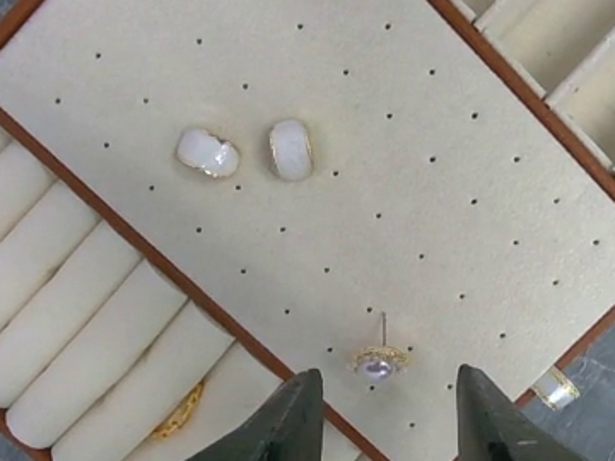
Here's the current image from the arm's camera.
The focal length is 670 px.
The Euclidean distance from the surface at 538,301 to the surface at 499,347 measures 0.6 inches.
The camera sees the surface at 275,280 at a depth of 6.6 inches.
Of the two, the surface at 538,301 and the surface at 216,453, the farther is the surface at 538,301.
